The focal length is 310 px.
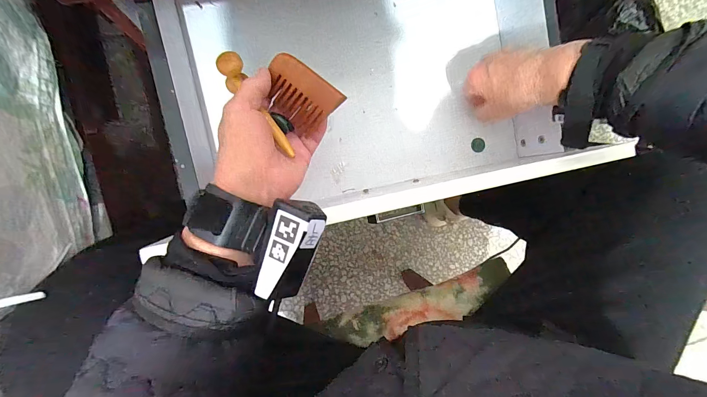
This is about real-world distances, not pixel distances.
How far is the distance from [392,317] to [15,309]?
0.374 m

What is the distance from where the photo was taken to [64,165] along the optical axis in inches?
13.08

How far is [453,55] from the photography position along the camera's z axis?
417mm

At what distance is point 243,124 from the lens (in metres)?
0.221

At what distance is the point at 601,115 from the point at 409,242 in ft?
1.746

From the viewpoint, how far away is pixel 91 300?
0.972ft

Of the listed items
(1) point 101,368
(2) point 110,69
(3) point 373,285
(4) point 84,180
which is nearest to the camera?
(1) point 101,368

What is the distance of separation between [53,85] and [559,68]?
0.502 metres

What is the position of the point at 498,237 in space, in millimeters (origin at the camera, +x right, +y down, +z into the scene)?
(368, 100, 777)

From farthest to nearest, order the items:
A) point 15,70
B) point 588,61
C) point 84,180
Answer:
point 84,180 → point 15,70 → point 588,61

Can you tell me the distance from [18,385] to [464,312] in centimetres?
45.8

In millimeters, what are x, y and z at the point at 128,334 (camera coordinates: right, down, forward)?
(-140, 85, 190)

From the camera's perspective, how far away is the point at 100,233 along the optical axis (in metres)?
0.361

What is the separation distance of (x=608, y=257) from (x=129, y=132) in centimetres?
62.1

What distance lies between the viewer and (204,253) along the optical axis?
0.200 meters

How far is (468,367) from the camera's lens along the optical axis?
173 millimetres

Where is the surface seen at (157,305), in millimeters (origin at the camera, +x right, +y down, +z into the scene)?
(-121, 66, 190)

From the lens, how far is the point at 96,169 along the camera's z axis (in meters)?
0.375

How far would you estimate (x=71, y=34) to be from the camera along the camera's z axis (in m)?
0.368

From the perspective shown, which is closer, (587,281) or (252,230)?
(252,230)

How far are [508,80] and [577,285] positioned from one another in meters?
0.246

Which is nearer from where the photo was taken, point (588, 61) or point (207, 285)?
point (207, 285)
